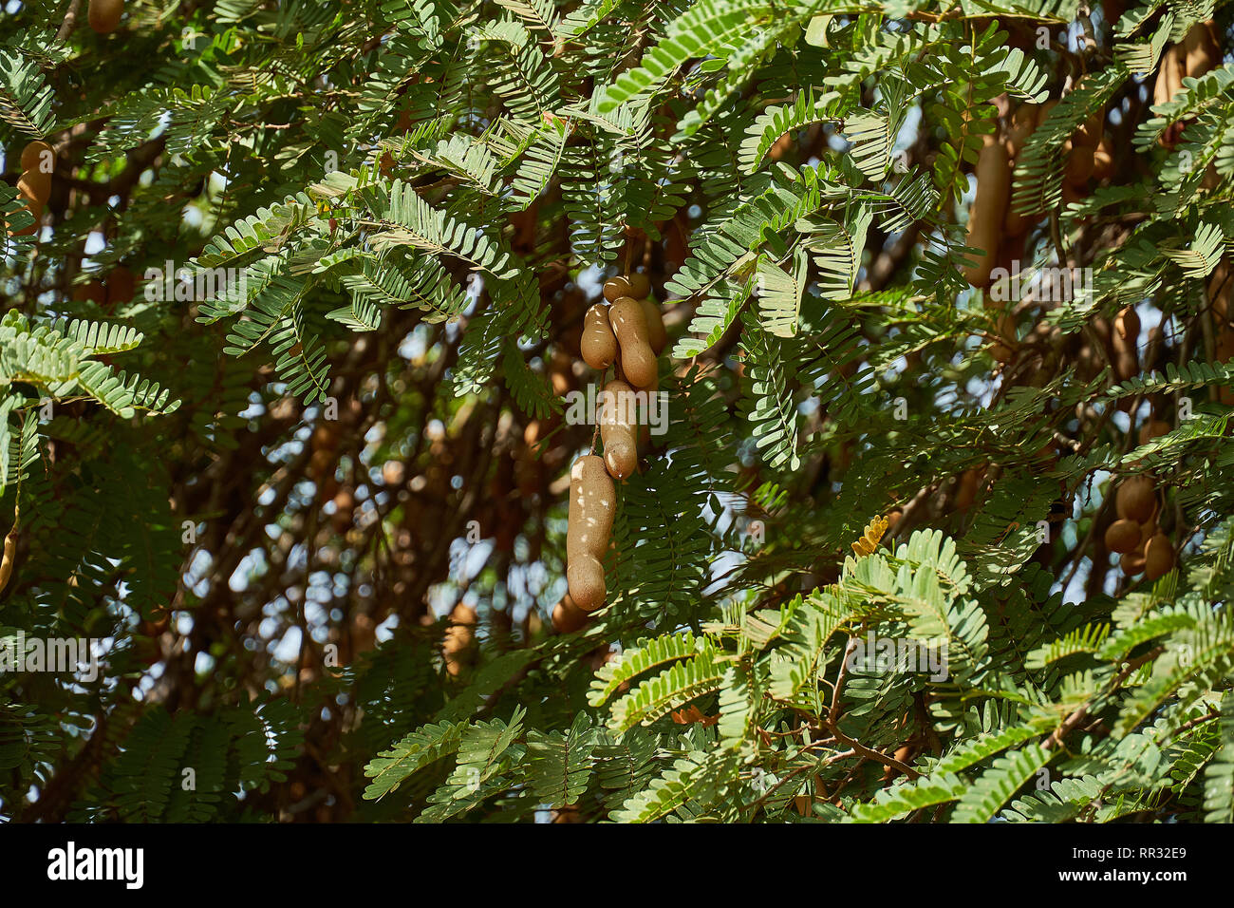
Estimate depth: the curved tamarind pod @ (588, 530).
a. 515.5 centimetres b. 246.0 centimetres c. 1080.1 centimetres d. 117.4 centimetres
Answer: d
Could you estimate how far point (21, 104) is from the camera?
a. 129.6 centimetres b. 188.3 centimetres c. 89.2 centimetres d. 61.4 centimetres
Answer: a
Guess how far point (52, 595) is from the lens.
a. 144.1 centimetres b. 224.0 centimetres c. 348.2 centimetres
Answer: a
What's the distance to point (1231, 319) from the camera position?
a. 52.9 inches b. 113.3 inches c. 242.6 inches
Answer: a
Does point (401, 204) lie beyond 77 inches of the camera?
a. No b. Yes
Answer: a
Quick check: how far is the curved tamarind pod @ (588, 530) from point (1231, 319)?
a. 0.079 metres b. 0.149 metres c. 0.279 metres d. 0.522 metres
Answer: d
